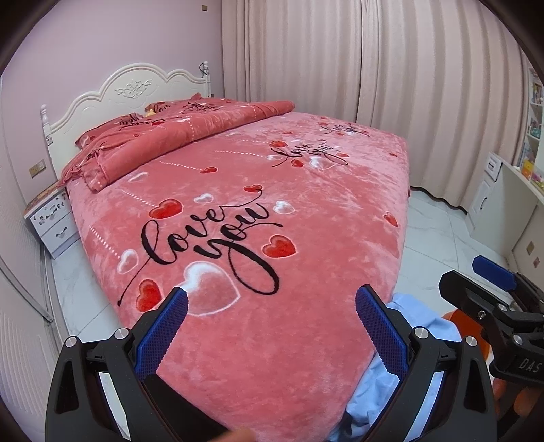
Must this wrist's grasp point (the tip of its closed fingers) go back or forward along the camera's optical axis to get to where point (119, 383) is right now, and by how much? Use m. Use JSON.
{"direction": "back", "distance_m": 0.091}

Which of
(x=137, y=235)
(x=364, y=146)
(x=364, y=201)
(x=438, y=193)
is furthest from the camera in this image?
(x=438, y=193)

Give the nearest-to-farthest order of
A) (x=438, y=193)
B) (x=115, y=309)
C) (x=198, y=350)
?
1. (x=198, y=350)
2. (x=115, y=309)
3. (x=438, y=193)

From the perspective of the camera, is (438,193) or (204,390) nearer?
(204,390)

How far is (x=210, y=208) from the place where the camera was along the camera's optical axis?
466 millimetres

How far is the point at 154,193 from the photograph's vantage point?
54.1 centimetres

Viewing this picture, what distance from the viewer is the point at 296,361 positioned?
218 mm

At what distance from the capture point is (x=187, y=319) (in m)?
0.256

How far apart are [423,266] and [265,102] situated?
1.584 metres

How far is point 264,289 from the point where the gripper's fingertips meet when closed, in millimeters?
171

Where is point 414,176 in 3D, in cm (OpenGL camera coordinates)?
(136.7, 53.9, -158.1)

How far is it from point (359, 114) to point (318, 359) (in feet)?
6.206

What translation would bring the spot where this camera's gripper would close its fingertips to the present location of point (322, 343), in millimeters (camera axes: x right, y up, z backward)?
(68, -105, -107)

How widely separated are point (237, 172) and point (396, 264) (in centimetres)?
50.6

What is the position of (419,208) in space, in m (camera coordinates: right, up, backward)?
(1.246, 0.213, -1.419)

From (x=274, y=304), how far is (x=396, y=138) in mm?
1399

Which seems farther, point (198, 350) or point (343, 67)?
point (343, 67)

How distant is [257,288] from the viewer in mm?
298

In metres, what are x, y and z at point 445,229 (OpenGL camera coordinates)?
(1.387, 0.037, -1.221)

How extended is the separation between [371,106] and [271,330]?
1.845 metres

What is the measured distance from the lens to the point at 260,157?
72.0cm

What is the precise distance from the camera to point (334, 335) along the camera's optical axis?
24.6 centimetres

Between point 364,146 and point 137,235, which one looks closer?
point 137,235

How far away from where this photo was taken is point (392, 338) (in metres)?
0.065

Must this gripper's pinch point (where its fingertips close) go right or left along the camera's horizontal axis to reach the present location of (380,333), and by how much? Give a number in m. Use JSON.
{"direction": "right", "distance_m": 0.049}

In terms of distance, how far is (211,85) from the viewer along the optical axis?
1.994 meters

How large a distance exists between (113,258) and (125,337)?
39.8 centimetres
